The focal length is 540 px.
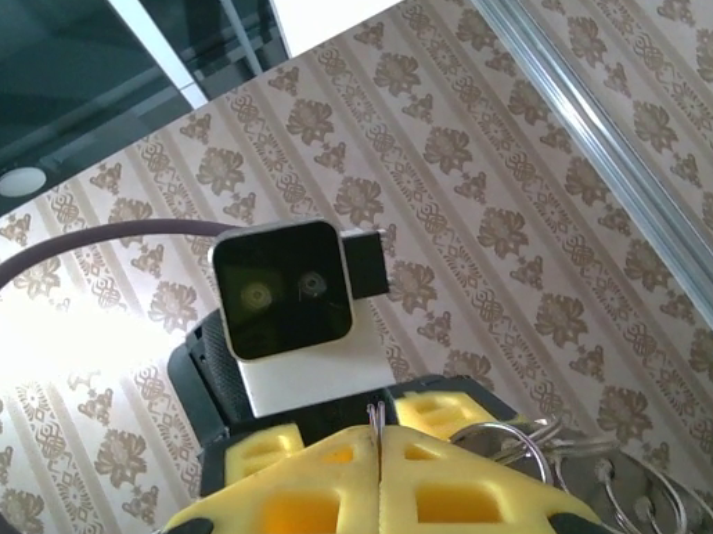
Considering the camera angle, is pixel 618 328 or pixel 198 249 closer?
pixel 618 328

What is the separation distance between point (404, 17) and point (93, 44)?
284.2cm

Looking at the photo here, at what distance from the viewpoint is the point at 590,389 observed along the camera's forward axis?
669 mm

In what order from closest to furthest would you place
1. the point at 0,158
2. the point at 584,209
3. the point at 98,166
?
the point at 584,209 < the point at 98,166 < the point at 0,158

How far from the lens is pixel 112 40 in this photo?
299.9cm

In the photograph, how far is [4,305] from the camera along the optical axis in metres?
0.731

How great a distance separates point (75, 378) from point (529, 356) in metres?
0.583

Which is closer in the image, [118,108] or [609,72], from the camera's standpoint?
[609,72]

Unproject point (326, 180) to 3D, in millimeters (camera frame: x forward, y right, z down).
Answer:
(739, -41, -119)

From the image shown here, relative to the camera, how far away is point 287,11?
2.210 metres

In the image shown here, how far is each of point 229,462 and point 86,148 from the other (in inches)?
127.15

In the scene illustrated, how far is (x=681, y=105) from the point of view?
56.9 cm

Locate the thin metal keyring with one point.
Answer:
[377,417]

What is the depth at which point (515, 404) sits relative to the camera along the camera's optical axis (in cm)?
67.2

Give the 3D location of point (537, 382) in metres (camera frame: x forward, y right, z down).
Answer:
(0.675, 0.227, 0.144)

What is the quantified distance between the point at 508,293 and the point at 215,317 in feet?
1.701

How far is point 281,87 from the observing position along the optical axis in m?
0.766

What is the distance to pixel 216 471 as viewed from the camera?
13.8 centimetres
